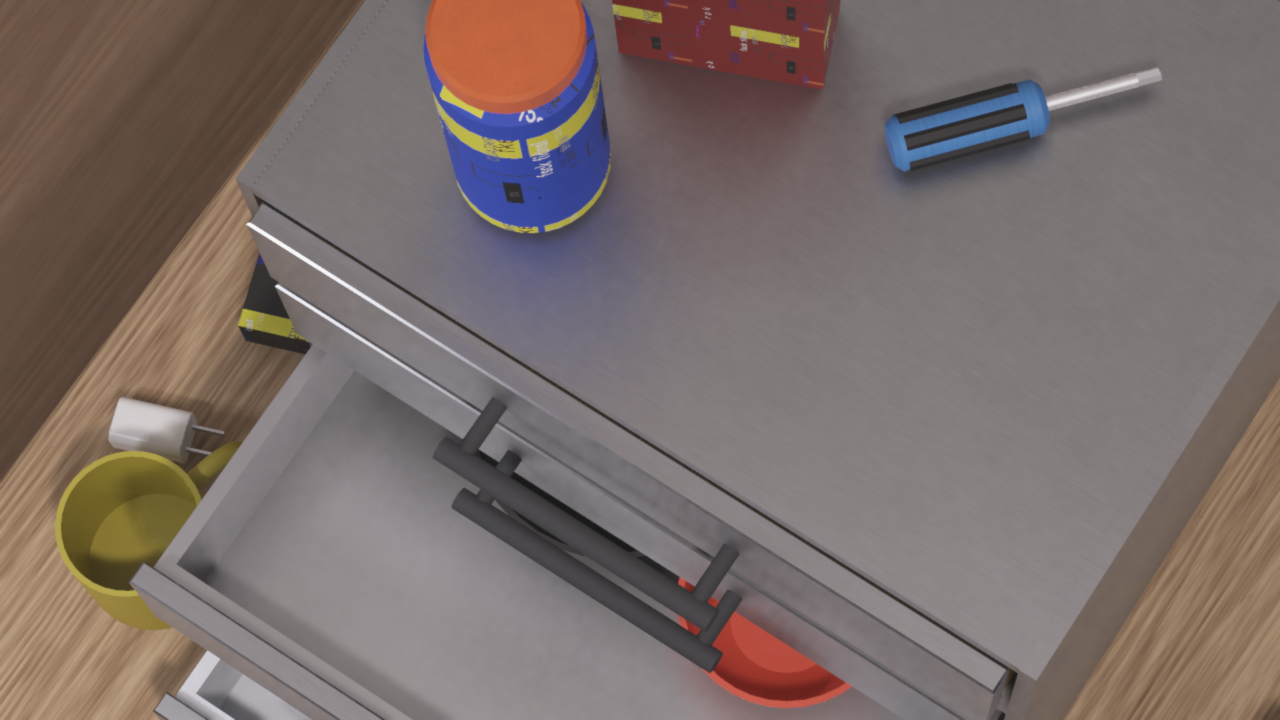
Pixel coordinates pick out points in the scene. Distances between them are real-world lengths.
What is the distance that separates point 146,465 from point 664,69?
46.3cm

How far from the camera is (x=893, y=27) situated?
1446mm

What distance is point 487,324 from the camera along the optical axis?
141.5cm

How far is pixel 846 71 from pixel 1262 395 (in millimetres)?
420

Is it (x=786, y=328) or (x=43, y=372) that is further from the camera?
(x=43, y=372)

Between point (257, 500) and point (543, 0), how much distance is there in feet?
1.411

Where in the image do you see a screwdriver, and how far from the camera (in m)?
(987,119), 1.405 m

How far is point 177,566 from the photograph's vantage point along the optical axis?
5.201 feet

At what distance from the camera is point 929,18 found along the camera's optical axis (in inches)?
56.94

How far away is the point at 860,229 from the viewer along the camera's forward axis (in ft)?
4.659

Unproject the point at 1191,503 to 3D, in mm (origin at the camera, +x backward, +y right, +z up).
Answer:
(-1722, 276, -72)

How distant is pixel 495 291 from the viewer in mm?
1419

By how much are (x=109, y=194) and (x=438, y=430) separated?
44.07 inches

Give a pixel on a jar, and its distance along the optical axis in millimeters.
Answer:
[520, 107], 1292 millimeters

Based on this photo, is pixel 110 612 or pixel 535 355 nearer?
pixel 535 355

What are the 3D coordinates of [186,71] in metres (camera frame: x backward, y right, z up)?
(-2.746, -0.362, 0.231)

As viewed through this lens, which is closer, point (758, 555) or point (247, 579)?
point (758, 555)

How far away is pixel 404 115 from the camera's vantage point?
1.443 meters

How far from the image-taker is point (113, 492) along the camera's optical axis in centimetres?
181.1
